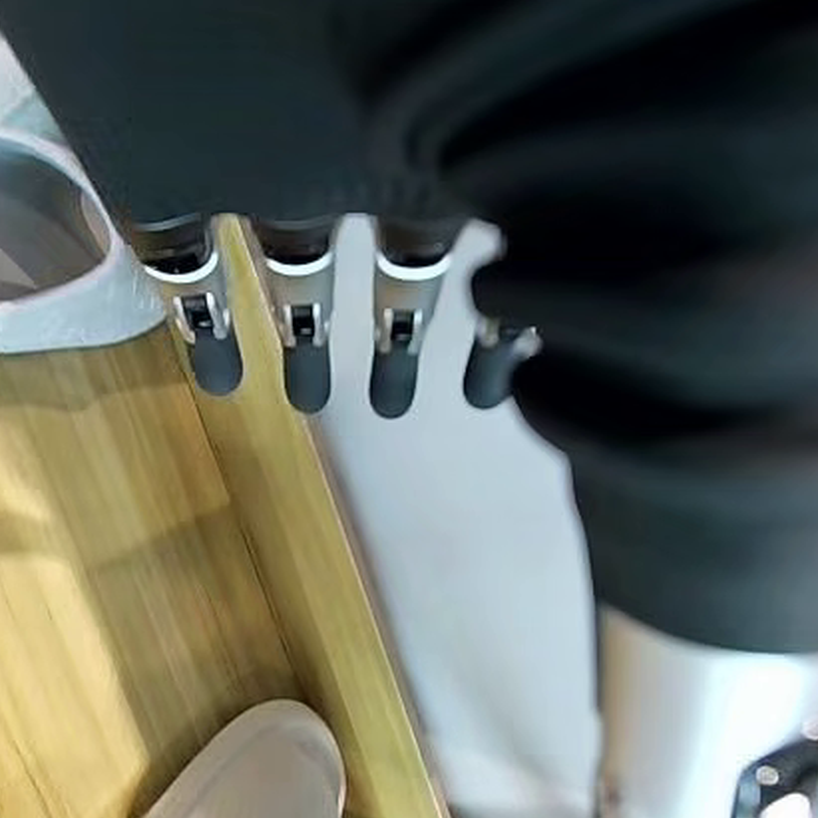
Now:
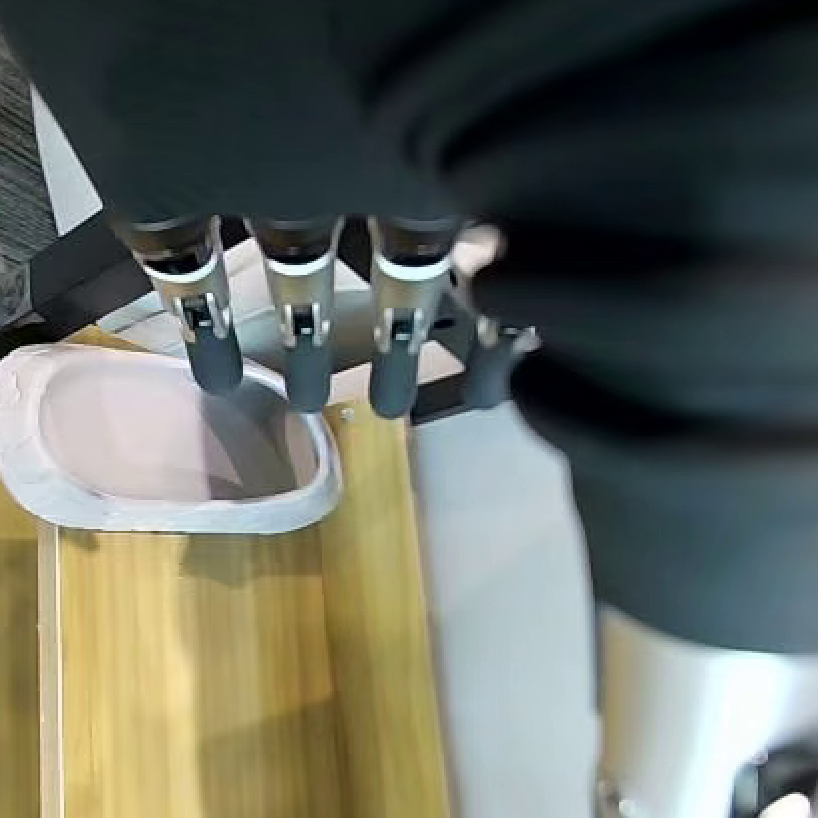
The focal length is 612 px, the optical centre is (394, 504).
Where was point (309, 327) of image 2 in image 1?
on the gripper
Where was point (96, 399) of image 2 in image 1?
out of view
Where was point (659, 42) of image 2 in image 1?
on the gripper
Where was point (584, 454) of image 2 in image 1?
on the gripper
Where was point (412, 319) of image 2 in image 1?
on the gripper
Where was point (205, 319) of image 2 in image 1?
on the gripper
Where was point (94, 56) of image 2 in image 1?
on the gripper
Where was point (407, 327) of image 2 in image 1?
on the gripper
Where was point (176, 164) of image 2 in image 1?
on the gripper
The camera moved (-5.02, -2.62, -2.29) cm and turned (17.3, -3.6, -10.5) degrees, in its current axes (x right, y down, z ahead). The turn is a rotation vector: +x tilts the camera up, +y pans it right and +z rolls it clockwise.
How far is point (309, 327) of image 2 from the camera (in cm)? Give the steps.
Same point in image 1: it moves with the camera, so can't triangulate
Depth by eye ≈ 15.6 cm
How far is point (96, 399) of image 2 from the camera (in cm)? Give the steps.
Same point in image 1: out of view, so can't triangulate
Depth by eye ≈ 27.0 cm
